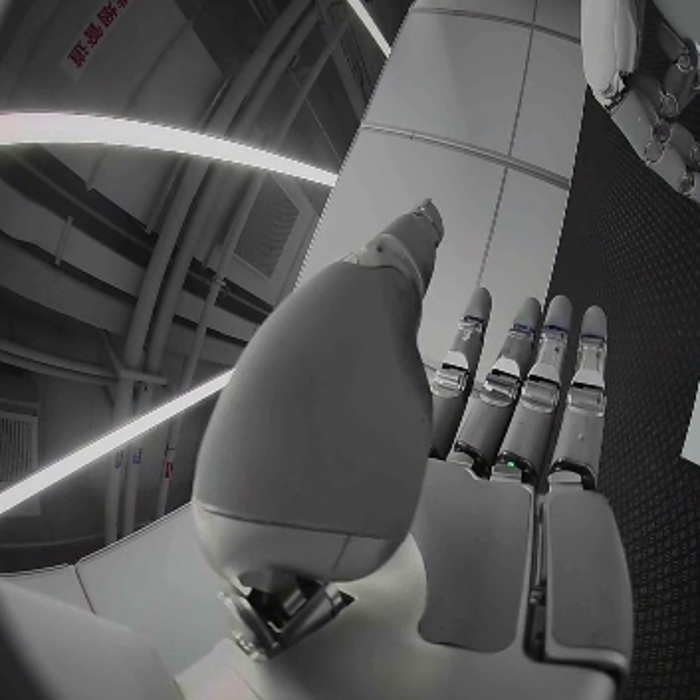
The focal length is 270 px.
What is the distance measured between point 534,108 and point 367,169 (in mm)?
851

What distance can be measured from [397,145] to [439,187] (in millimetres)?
298

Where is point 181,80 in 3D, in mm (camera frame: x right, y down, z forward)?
(-1432, -1606, 1465)

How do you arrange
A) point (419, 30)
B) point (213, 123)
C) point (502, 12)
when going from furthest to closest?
point (213, 123)
point (419, 30)
point (502, 12)

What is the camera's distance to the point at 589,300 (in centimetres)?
25.7

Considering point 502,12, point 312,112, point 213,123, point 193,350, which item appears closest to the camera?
point 502,12

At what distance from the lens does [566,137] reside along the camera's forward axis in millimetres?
747

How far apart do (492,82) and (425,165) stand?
52.1cm

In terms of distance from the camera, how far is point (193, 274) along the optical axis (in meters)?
2.243

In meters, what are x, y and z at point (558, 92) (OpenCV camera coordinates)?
(0.942, -0.939, 0.734)

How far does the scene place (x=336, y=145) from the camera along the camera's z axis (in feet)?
10.123

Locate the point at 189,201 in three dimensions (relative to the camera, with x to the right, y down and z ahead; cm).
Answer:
(-114.8, -77.1, 157.9)

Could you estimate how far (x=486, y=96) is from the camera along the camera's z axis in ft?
3.004

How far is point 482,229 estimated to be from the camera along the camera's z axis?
942 mm

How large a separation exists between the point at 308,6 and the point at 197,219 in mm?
1930

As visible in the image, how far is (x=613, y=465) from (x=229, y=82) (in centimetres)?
266.4

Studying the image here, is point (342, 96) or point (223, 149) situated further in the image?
point (342, 96)

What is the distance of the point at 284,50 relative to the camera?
5.703ft

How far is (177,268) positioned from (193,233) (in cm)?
25.5

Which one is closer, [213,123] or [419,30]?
[419,30]

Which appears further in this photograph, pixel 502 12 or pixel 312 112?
pixel 312 112

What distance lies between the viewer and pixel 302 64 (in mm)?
1872

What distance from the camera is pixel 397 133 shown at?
1133 mm
